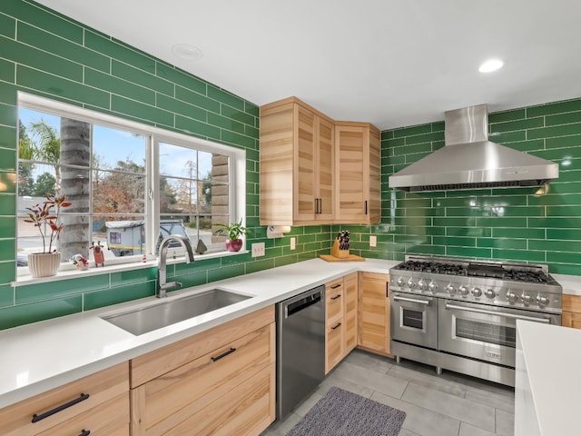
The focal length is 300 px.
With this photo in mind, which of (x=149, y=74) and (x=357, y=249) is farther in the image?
(x=357, y=249)

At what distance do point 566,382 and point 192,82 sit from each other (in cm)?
234

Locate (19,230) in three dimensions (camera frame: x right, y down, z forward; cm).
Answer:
(-131, 6, 143)

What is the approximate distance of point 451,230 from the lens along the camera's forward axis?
2.94 m

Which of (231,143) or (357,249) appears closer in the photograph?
(231,143)

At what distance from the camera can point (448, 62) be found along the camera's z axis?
1.89 metres

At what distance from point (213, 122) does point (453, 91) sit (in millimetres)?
1855

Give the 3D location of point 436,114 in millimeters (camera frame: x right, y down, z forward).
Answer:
(1379, -975, 2816)

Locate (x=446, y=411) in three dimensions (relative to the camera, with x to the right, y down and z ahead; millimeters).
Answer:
(1087, 1347, 2078)

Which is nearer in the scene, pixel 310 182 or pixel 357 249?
pixel 310 182

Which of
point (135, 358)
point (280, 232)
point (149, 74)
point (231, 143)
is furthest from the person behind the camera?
point (280, 232)

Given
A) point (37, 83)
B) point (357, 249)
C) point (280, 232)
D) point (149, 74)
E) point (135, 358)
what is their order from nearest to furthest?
point (135, 358), point (37, 83), point (149, 74), point (280, 232), point (357, 249)

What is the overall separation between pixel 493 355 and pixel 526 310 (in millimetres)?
427

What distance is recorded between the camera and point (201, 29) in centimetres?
157

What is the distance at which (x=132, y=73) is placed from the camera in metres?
1.73

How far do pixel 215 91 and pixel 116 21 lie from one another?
78 cm

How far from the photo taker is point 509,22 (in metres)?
1.50

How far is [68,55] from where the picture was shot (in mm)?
1477

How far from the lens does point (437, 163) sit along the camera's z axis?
8.45ft

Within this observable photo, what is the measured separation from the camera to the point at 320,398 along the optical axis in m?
2.20

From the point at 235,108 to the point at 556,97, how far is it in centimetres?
260

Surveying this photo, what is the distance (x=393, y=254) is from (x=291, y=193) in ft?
5.01

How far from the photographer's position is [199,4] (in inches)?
54.7
